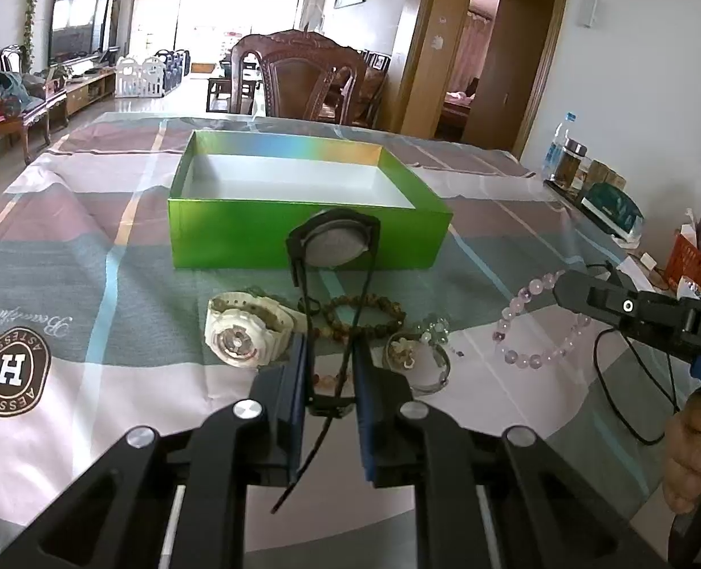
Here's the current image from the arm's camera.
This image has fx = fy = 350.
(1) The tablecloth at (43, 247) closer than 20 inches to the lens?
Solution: yep
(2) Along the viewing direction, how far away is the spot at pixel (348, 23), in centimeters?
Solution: 337.9
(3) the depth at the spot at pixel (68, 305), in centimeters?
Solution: 22.4
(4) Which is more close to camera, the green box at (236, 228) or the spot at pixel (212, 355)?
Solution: spot at pixel (212, 355)
